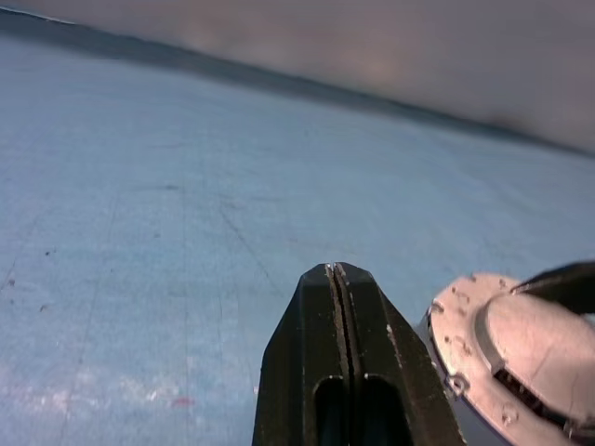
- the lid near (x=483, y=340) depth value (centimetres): 14.0
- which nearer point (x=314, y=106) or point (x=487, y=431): point (x=487, y=431)
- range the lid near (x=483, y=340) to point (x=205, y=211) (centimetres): 17.0
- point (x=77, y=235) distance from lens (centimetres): 18.7
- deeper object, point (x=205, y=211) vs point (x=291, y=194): point (x=291, y=194)
